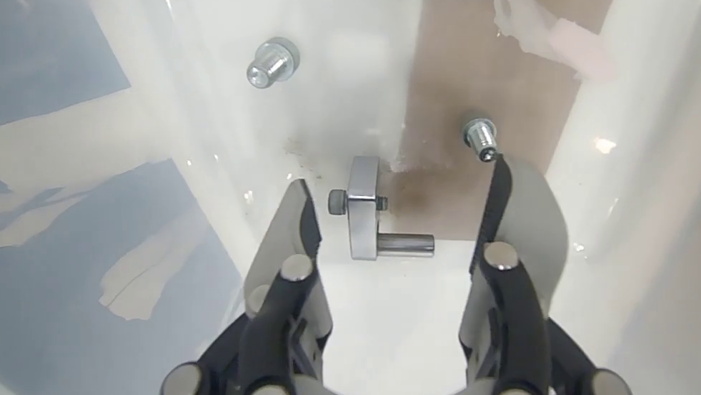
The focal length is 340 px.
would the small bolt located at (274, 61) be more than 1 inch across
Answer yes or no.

no

